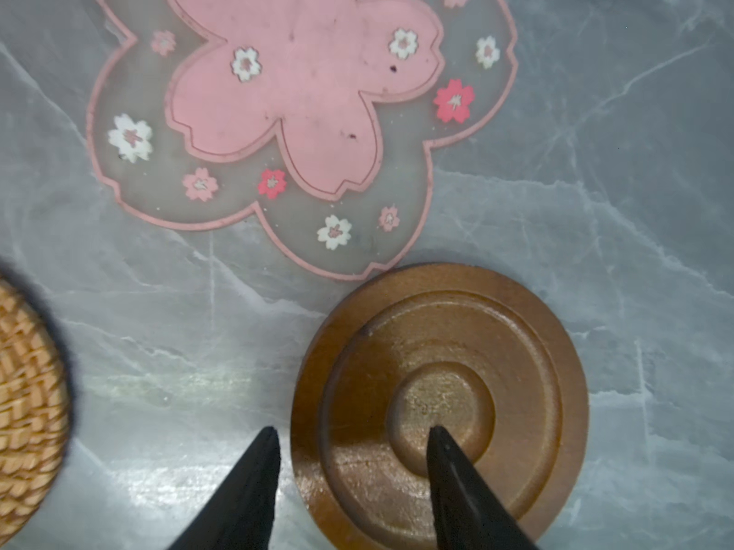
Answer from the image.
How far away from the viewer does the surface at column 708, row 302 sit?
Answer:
5.5in
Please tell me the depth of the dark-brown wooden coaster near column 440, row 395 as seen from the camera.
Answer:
4.6in
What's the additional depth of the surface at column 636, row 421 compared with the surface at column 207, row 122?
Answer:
1.3in
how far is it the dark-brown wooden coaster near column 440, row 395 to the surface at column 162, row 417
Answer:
4.0in
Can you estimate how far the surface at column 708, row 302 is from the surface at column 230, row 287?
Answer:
7.7in
